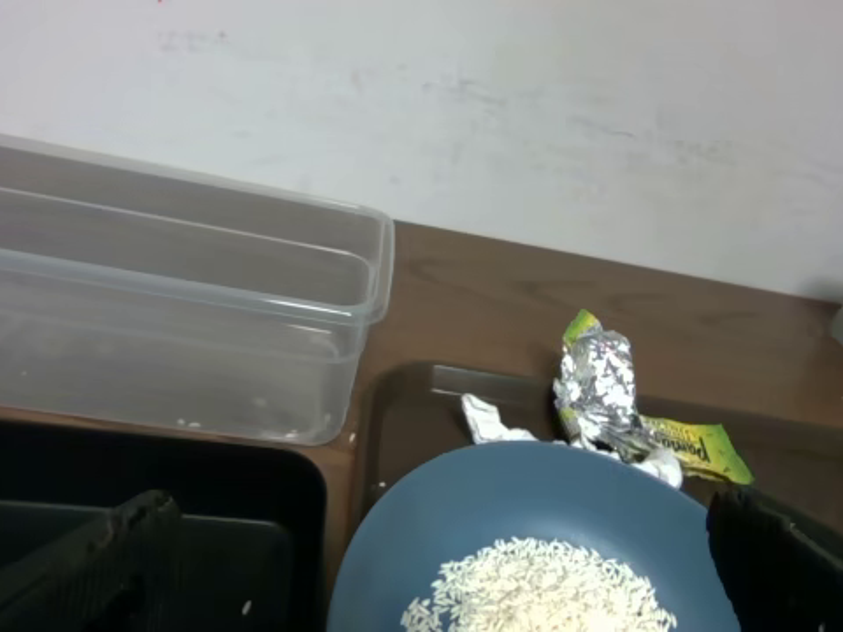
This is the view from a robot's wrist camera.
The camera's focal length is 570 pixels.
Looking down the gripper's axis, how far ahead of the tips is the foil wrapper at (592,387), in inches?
9.4in.
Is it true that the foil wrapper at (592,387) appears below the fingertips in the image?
No.
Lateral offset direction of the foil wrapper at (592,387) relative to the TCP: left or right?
Right.
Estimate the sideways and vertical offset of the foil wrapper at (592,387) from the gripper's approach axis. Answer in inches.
3.8in to the right / 5.1in down.
